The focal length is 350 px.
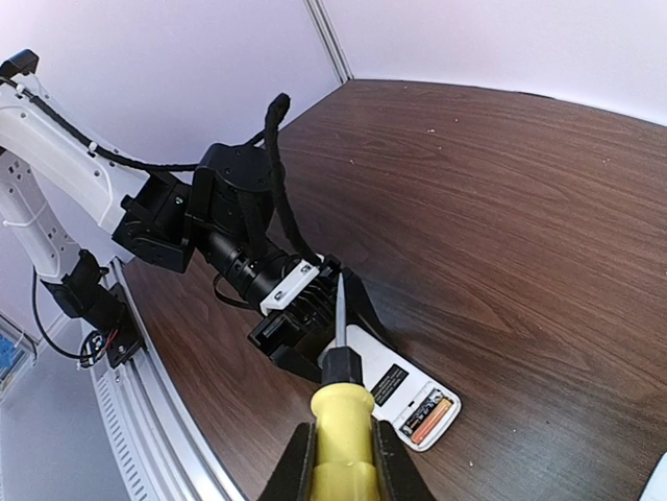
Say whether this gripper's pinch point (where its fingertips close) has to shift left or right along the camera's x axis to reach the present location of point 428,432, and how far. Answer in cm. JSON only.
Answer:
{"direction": "right", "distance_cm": 6.8}

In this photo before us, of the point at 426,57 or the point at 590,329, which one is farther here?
the point at 426,57

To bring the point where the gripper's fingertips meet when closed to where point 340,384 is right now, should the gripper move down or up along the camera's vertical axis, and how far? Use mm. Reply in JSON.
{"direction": "up", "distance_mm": 18}

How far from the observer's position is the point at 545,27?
0.442 m

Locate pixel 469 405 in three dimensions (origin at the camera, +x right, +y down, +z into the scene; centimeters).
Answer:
(10.7, 12.8, 25.7)

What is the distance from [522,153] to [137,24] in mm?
721

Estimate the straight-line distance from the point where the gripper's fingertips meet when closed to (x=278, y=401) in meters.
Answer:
0.254

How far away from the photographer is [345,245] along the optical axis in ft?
1.421

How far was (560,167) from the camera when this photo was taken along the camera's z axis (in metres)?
0.390

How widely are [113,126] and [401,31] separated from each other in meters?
0.634

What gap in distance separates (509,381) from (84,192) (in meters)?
0.400

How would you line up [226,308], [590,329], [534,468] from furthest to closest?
1. [226,308]
2. [590,329]
3. [534,468]

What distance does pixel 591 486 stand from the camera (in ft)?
0.563

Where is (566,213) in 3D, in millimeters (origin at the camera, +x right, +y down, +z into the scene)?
(258, -40, 342)

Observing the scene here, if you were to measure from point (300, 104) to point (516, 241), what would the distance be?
26.81 inches

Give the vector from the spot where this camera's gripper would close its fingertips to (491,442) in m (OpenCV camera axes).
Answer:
(0.117, 0.096, 0.138)

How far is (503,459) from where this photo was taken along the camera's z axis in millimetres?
216

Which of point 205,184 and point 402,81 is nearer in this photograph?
point 205,184

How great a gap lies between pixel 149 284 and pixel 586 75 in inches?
32.57

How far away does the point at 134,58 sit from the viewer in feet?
1.786

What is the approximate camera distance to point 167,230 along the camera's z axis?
0.937 ft

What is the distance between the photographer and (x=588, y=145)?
1.298 ft

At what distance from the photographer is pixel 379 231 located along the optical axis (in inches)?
16.90

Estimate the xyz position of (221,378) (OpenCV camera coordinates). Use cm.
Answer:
(-13.1, 14.5, 36.2)

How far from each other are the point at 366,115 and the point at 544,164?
1.211 ft

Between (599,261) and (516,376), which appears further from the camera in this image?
(599,261)

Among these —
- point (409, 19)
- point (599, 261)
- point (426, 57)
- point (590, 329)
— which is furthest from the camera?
point (426, 57)
